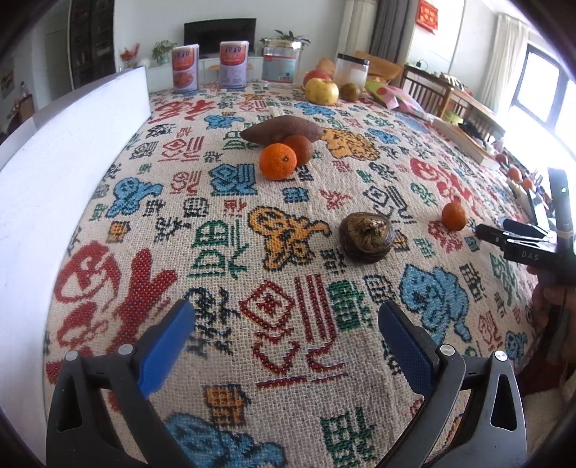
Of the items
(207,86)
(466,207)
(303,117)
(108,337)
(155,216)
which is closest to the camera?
(108,337)

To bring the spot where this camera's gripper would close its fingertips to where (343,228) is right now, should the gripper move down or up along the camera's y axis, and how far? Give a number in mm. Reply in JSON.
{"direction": "up", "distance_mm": 41}

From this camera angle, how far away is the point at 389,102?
1.432ft

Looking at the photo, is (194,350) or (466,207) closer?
(194,350)

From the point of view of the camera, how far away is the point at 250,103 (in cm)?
34.7

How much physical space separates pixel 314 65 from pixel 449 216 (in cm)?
298.8

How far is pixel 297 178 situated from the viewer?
0.20 meters

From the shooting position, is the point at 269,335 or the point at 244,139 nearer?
the point at 269,335

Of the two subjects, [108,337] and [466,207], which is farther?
[466,207]

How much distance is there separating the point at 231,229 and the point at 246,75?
0.45 metres

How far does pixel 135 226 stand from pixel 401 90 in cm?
69.3

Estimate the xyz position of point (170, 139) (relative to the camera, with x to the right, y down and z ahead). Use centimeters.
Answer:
(-14.9, -12.8, 24.0)

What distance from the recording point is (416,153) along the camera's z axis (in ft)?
0.96

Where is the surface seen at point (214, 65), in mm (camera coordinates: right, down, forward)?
(-834, -2034, 1939)

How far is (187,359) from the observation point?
98 millimetres

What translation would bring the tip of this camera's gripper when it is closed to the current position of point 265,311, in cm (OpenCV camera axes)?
(-1.1, 0.7, -0.9)

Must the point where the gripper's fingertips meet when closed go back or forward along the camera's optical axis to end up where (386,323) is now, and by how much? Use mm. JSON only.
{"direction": "back", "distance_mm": 33}

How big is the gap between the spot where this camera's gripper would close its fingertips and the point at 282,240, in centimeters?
4.2

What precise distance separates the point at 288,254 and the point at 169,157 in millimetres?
175

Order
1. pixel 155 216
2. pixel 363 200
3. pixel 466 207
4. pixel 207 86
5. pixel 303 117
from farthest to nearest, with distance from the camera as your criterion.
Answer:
pixel 207 86, pixel 303 117, pixel 466 207, pixel 363 200, pixel 155 216

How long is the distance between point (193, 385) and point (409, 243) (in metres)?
0.19

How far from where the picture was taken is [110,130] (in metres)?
0.18

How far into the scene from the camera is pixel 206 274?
0.13 m

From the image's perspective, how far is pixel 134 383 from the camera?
0.04 metres

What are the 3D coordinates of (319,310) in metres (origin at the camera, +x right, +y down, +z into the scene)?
(0.021, 0.043, 0.126)

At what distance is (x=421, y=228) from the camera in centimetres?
18.2

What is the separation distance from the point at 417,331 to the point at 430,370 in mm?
22
